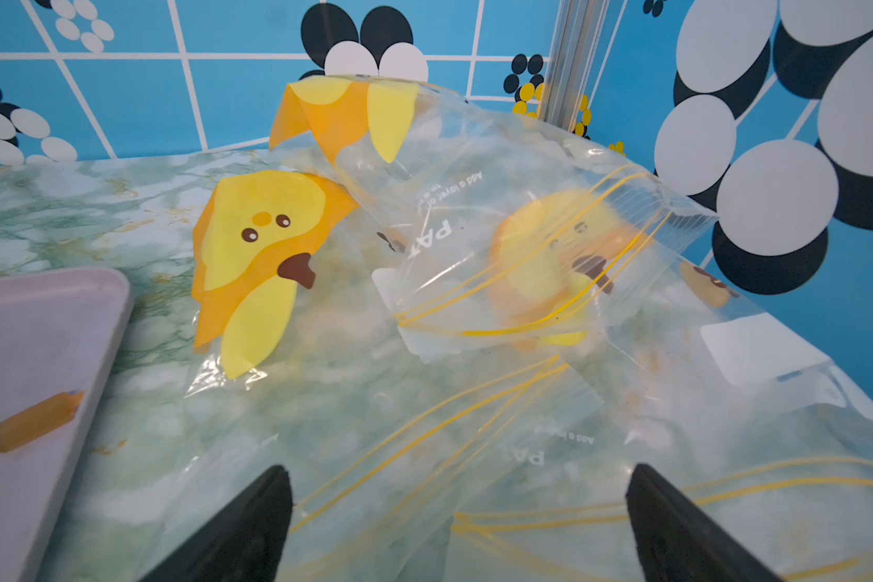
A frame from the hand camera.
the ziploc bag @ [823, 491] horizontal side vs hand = right
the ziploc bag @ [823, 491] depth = 18 centimeters
